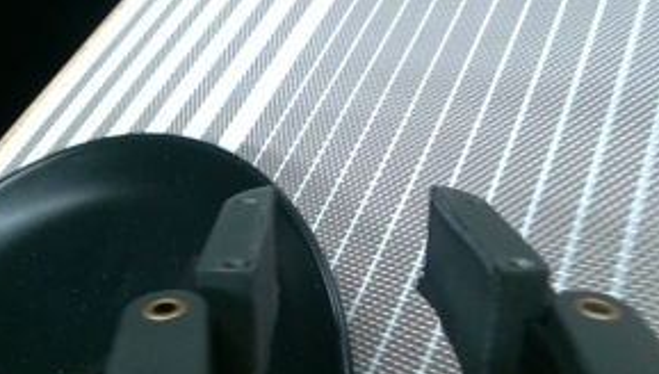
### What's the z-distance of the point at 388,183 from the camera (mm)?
170 millimeters

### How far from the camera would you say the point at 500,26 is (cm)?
19.4 centimeters

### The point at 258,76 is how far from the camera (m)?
0.225 meters

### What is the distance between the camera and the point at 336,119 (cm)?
19.4 centimeters

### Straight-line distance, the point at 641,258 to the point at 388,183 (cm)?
7.5 centimeters

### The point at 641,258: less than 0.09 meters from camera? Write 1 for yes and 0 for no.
0

